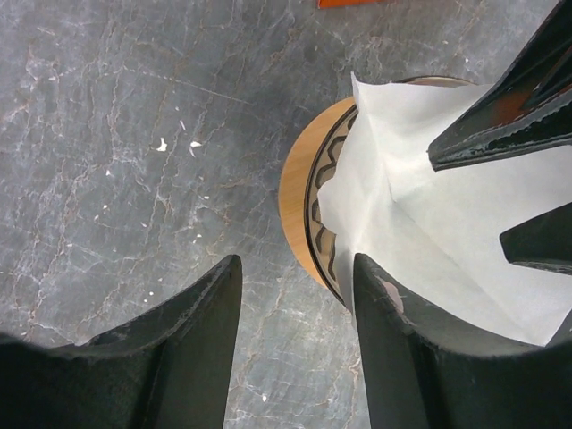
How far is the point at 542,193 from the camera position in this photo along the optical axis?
0.154 m

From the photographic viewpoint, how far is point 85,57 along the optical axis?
29.2 cm

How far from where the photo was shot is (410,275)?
163 mm

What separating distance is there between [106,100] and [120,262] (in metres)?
0.125

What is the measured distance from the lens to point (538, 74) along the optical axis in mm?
103

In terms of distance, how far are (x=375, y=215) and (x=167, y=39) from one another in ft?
0.746

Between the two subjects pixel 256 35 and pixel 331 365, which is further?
pixel 331 365

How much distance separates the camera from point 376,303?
0.101m

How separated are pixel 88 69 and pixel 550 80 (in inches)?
11.86

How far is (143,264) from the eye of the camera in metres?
0.312

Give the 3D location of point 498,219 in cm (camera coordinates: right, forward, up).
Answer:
(9.1, 16.2, -0.2)

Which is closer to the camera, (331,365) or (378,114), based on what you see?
(378,114)

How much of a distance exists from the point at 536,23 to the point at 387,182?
275 millimetres

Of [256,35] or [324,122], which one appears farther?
[256,35]

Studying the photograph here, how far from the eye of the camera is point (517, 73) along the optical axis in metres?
0.109

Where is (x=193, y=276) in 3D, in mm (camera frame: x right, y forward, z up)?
(-75, 317, -51)

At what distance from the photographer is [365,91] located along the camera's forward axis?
0.470 ft
